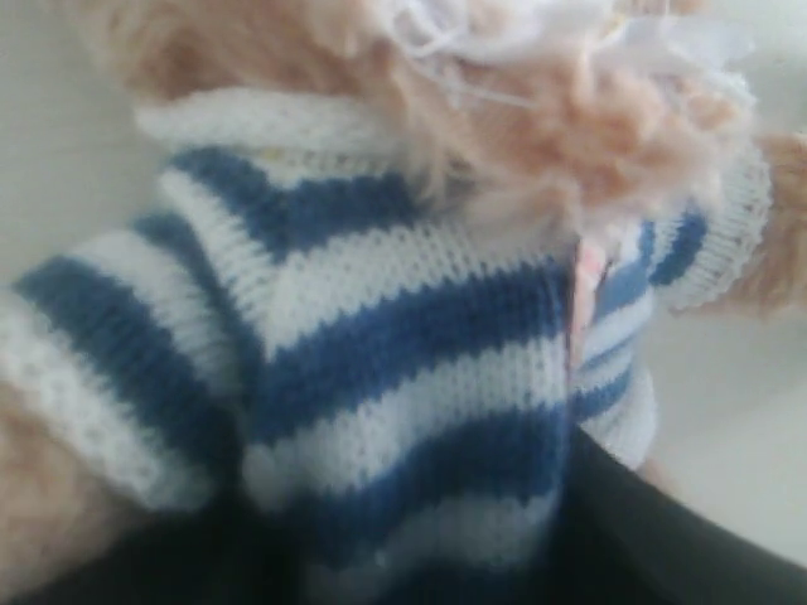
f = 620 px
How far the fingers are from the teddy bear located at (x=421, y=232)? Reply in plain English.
From the end effector fingertips to the teddy bear located at (x=421, y=232) it is 2.1 in.

